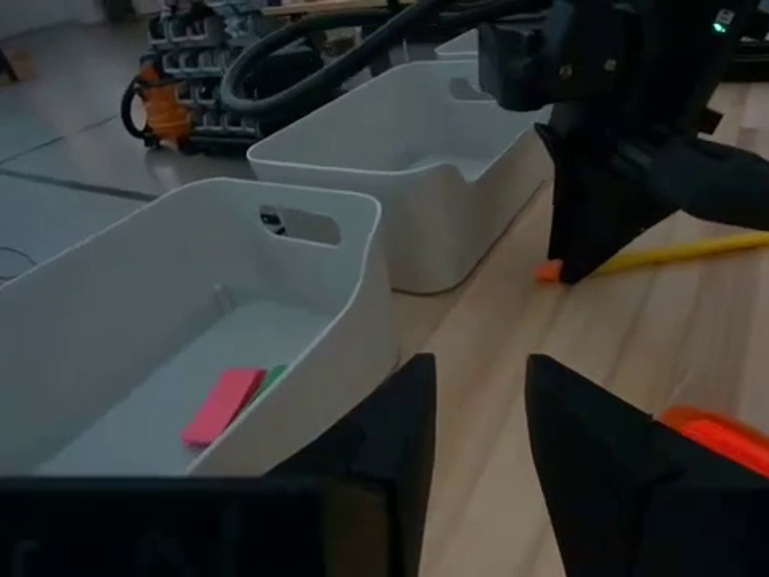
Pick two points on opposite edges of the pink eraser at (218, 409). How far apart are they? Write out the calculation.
Real size ≈ 4.4 cm
Opposite edges: (191, 446), (249, 369)
Apparent size = √((249 - 191)² + (446 - 369)²) = 96 px
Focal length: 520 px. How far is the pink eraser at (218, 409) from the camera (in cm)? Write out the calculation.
Depth = focal length × real size / apparent size = 520 × 4.4 / 96 = 23.8 cm
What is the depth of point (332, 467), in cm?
6.1
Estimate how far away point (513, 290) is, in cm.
29.8
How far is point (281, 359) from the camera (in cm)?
27.4
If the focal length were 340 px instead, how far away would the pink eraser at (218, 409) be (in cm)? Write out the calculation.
Depth = focal length × real size / apparent size = 340 × 4.4 / 96 = 15.6 cm
